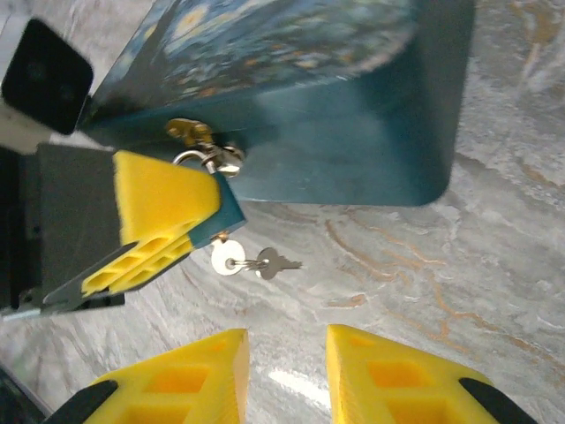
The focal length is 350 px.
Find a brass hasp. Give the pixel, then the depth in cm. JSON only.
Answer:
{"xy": [184, 131], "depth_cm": 13.7}

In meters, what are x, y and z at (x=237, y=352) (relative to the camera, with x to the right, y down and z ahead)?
(-0.010, 0.031, 0.077)

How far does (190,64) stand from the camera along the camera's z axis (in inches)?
5.54

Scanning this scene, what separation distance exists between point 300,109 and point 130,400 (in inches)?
3.33

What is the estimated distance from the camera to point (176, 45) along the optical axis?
0.523 feet

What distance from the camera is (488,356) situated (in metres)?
0.16

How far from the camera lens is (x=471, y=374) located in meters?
0.07

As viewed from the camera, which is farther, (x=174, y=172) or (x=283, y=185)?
(x=283, y=185)

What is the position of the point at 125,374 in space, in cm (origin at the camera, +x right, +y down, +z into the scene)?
(-3.1, 3.2, 6.7)

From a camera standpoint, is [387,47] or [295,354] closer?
[387,47]

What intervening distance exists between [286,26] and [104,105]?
108 mm

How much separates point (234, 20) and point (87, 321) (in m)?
0.34

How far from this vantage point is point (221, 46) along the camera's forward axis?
13.4 centimetres

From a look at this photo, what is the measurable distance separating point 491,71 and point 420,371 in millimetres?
168

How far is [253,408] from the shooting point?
0.23 m

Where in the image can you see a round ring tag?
[227,257]

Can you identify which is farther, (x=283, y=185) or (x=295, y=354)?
(x=295, y=354)

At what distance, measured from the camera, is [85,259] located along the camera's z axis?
11.8 cm

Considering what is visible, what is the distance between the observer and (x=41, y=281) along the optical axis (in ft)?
0.42
